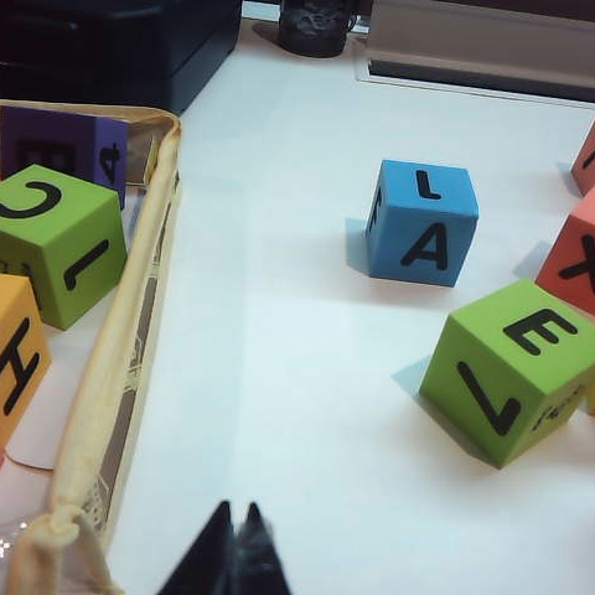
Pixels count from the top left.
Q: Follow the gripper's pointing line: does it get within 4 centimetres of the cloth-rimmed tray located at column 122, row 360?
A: No
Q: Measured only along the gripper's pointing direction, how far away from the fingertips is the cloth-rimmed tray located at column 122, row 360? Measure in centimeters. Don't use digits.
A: Ten centimetres
